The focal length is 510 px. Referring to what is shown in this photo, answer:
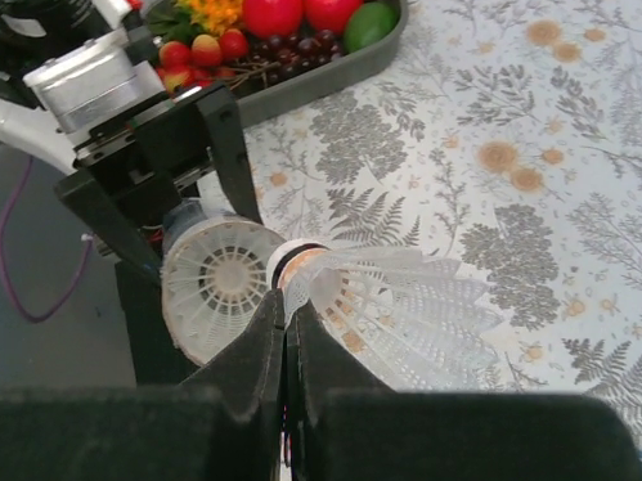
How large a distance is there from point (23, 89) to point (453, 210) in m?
0.412

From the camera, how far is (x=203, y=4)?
2.094 feet

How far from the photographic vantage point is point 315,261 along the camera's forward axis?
166mm

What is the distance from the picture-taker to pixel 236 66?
25.28 inches

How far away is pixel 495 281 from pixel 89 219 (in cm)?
38.3

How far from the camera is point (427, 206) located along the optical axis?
55.5 cm

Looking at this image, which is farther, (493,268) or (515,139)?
(515,139)

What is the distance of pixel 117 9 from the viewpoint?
215 mm

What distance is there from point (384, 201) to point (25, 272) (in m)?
0.475

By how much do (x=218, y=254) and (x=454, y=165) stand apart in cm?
39.8

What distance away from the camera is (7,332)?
2.014ft

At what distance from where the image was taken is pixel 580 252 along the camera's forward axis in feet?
1.641

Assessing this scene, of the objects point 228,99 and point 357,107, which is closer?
point 228,99

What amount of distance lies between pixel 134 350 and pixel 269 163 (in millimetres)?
272

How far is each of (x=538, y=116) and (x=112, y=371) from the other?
0.555 metres

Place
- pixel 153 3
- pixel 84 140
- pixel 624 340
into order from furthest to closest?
pixel 153 3 > pixel 624 340 > pixel 84 140

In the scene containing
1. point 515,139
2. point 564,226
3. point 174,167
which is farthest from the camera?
point 515,139

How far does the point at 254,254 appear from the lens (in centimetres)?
24.1

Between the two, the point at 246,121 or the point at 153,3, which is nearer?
the point at 246,121

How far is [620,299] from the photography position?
1.561ft

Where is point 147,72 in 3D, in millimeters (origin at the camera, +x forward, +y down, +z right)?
(238, -81, -84)

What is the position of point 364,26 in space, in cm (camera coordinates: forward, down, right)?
(60.5, -25.6, 5.2)

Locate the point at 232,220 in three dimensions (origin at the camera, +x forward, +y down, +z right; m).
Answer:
(0.233, -0.009, -0.041)
